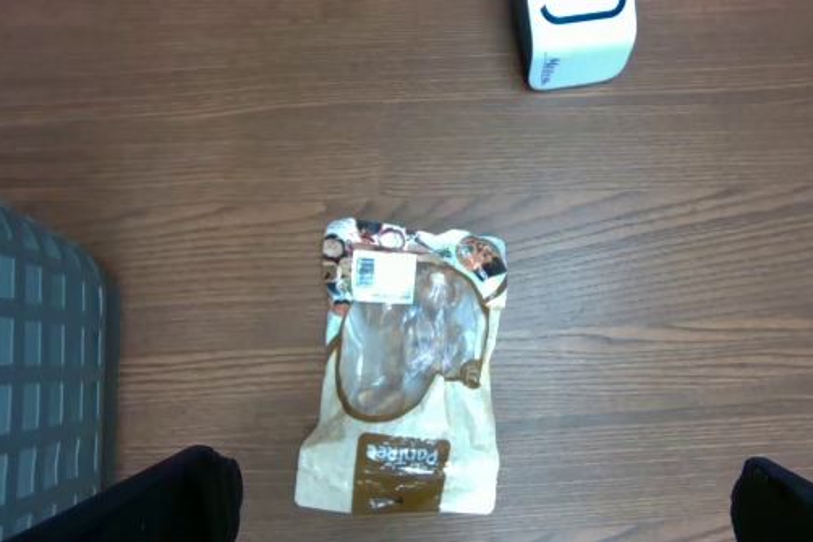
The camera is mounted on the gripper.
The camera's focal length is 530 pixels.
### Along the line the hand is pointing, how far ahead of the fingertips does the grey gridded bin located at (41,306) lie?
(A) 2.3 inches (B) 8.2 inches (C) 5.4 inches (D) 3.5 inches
B

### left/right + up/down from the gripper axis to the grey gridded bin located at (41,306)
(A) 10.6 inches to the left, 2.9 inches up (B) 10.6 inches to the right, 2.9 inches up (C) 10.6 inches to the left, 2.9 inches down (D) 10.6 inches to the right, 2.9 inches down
C

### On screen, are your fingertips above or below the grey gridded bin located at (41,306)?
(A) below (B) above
A

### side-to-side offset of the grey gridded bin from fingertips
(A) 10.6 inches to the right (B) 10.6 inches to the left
B

